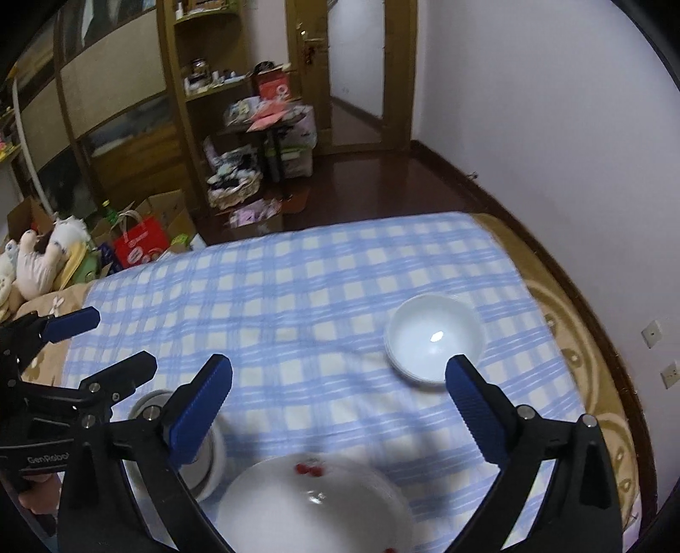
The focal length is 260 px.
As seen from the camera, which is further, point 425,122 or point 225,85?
point 425,122

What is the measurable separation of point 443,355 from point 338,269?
202 millimetres

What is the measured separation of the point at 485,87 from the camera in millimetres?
972

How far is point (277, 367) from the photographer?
30.0cm

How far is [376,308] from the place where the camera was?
355 mm

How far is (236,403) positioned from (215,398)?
0.716ft

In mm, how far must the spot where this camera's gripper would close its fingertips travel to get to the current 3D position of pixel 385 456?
179

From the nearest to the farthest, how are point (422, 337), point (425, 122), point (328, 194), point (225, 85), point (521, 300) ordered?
point (422, 337), point (521, 300), point (225, 85), point (328, 194), point (425, 122)

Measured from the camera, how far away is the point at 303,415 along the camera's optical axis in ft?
0.855

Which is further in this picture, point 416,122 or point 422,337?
point 416,122

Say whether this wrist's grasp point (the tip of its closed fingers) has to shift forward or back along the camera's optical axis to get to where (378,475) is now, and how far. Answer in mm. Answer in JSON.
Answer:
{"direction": "forward", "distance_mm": 61}

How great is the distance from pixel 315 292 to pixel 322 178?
1.384 metres

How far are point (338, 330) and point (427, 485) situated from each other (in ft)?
0.723

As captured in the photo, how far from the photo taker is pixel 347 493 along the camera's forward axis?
196mm

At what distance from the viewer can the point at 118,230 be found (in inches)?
32.21

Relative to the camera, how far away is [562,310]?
0.335m

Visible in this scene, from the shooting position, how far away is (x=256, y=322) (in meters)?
0.349

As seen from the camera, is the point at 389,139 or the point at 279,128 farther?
the point at 389,139

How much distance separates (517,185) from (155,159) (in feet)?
6.227

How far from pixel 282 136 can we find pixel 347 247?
0.990 metres

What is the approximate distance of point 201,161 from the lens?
43.59 inches

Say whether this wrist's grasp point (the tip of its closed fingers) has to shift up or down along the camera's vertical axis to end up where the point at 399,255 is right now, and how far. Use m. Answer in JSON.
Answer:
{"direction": "up", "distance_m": 0.079}

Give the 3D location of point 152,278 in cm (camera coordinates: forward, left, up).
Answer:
(42.1, 36.7, 0.7)

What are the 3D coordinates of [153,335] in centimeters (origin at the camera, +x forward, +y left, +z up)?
(34.1, 30.1, -8.6)

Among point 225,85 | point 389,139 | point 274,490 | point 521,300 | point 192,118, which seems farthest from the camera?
point 389,139

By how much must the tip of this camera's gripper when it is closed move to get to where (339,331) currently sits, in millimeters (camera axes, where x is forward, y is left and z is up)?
(207, 1, -27)

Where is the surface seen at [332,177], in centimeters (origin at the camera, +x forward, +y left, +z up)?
(161.1, 4.0, 68.1)
